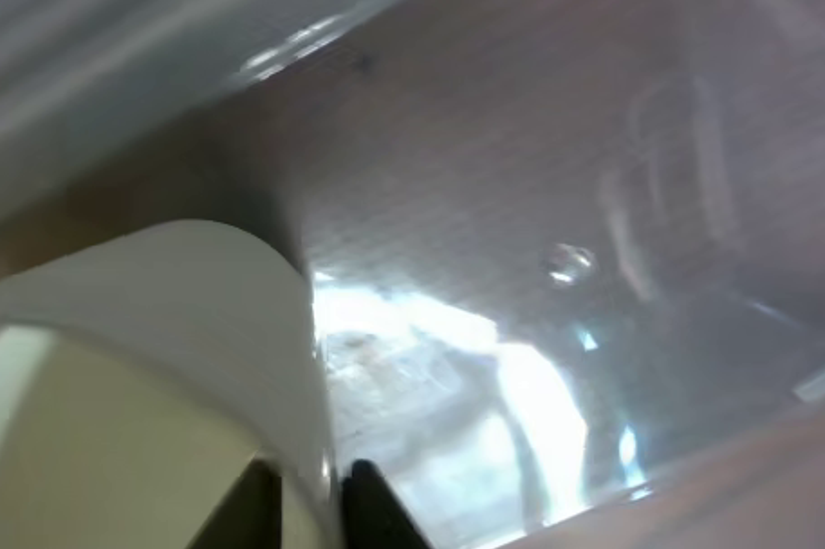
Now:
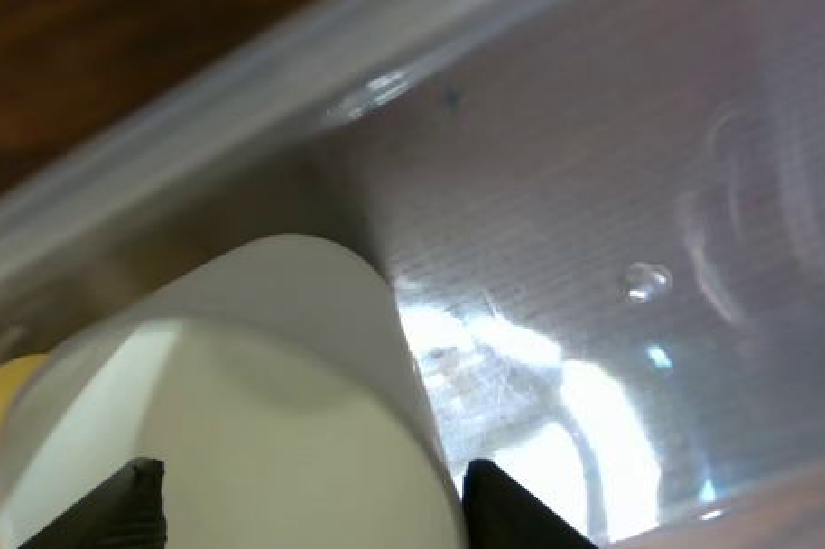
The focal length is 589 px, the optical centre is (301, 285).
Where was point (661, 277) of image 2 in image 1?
[584, 259]
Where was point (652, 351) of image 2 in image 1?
[579, 333]
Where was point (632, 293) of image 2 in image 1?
[556, 276]
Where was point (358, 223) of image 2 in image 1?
[267, 202]
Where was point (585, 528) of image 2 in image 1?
[516, 515]
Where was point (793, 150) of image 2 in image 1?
[711, 127]
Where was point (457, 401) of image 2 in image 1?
[376, 393]
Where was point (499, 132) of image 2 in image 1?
[417, 103]
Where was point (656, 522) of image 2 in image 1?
[585, 505]
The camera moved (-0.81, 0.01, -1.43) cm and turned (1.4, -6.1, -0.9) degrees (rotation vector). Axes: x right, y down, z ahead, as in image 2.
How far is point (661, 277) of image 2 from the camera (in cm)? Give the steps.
In image 1: (584, 259)
Lens distortion: small
Without the rotation = (584, 259) rotated by (-1.4, 6.1, 0.9) degrees = (666, 278)
Disparity in x = 666 - 661 = 5 px, too small to triangulate
Depth by eye ≈ 15.9 cm
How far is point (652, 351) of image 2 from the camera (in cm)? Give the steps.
In image 1: (579, 333)
Lens distortion: small
Without the rotation = (579, 333) rotated by (-1.4, 6.1, 0.9) degrees = (660, 356)
Disparity in x = 660 - 652 = 8 px, too small to triangulate
Depth by eye ≈ 16.7 cm
